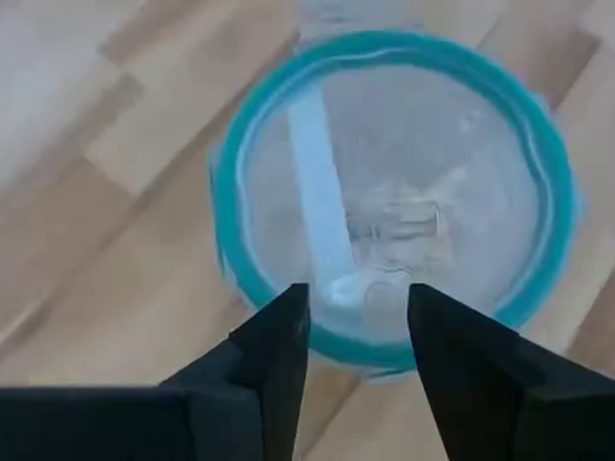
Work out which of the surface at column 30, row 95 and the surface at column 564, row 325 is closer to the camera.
The surface at column 564, row 325

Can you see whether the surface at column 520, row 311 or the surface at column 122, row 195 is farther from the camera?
The surface at column 122, row 195

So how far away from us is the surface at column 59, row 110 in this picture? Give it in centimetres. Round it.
26 centimetres

